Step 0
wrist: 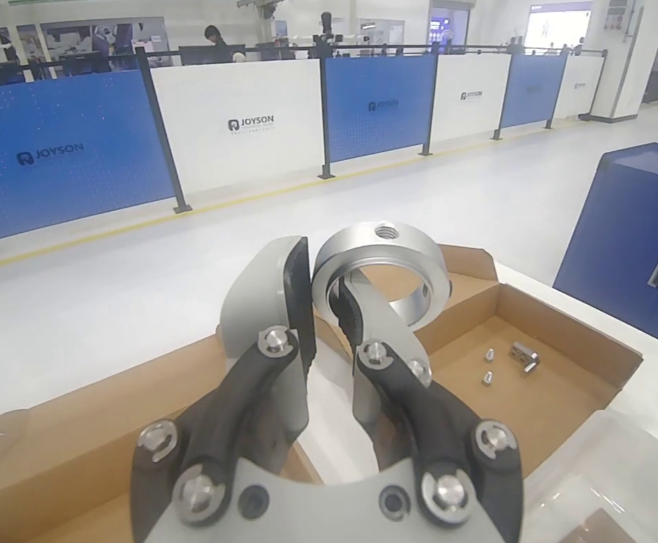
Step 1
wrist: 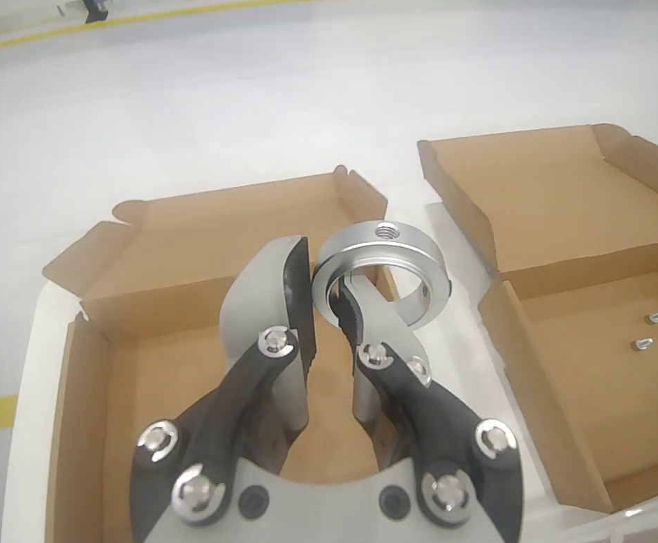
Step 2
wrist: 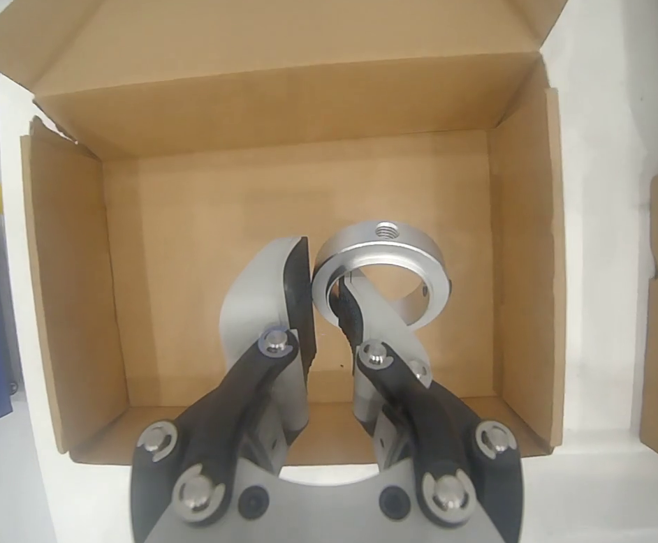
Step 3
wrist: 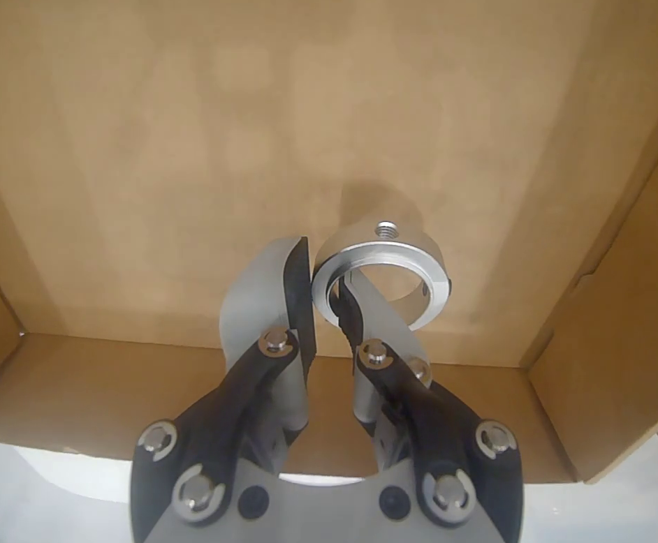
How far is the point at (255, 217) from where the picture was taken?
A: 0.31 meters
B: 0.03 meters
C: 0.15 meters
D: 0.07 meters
C
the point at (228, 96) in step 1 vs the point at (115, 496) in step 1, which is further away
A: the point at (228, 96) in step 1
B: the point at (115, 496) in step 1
A
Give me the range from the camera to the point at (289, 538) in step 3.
0.05 meters.
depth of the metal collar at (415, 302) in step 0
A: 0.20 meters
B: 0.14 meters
B
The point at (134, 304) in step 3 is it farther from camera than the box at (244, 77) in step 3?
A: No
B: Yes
B
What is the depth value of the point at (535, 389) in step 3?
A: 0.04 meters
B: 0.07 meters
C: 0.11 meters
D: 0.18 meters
D
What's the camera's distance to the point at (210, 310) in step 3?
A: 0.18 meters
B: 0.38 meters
A
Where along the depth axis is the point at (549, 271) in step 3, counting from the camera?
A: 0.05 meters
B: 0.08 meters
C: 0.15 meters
C
